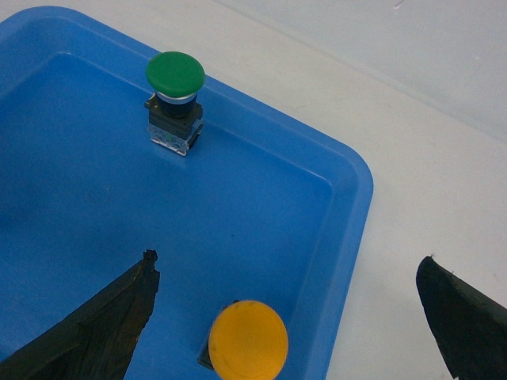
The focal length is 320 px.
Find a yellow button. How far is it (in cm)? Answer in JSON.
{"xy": [247, 341], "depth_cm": 15.0}
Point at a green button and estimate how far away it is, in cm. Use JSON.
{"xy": [175, 74], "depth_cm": 20.6}
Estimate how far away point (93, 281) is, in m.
0.21
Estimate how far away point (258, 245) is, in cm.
25.0
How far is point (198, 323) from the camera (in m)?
0.21
